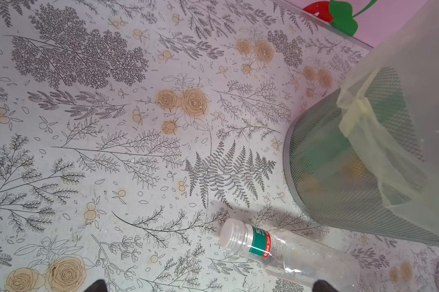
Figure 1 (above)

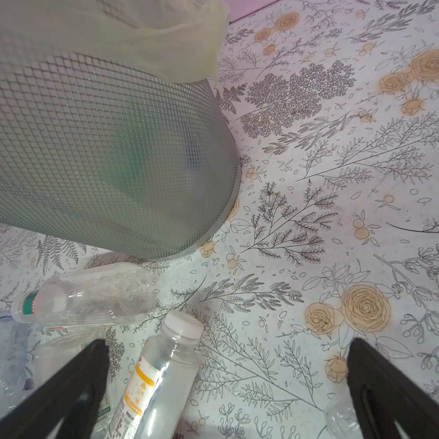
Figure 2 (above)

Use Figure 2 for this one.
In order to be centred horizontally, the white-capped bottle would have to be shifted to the right.
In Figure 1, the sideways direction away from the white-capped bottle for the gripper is left.
